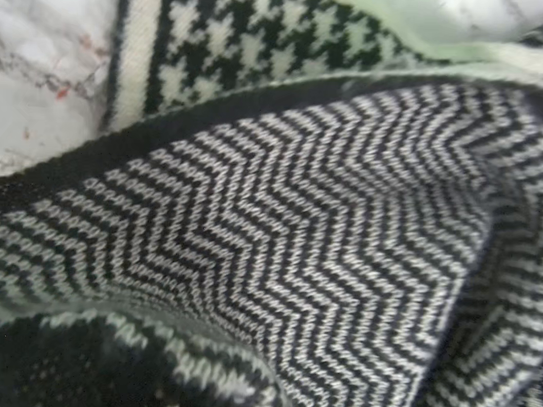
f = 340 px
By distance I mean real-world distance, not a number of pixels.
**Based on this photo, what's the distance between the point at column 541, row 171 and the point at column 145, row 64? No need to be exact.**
Approx. 19 cm.

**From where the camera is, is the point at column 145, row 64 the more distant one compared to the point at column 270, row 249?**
Nope.

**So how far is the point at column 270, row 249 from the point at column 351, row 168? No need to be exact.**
Approx. 5 cm.

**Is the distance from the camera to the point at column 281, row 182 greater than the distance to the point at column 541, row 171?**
Nope.

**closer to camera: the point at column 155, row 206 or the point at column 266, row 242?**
The point at column 155, row 206.

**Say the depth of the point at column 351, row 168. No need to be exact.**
Approx. 18 cm.

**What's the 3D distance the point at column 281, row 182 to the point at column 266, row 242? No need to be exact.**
Approx. 3 cm.

